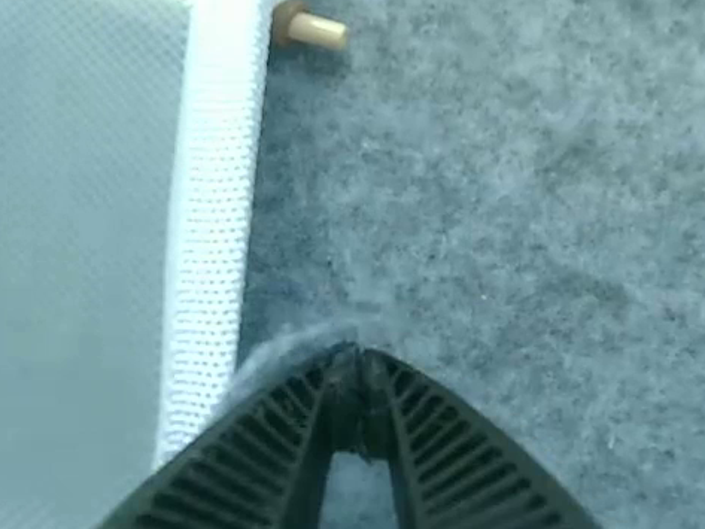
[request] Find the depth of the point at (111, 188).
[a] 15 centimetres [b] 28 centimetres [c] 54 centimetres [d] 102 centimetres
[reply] [a] 15 centimetres
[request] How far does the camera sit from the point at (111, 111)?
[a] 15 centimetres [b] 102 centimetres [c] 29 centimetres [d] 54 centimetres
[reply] [a] 15 centimetres
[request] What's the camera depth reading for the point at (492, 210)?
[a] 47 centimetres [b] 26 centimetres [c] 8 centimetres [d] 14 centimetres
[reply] [d] 14 centimetres
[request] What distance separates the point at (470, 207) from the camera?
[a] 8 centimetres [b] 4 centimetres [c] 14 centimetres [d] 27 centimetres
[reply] [c] 14 centimetres
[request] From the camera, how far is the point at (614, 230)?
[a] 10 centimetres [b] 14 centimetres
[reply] [b] 14 centimetres
